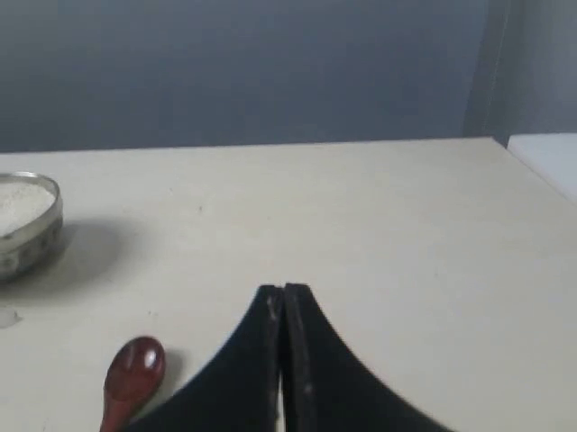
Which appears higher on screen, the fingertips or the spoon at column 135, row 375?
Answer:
the fingertips
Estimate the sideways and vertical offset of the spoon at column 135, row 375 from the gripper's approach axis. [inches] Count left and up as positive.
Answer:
(4.1, -6.1)
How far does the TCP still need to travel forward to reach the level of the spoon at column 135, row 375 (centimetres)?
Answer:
15.0
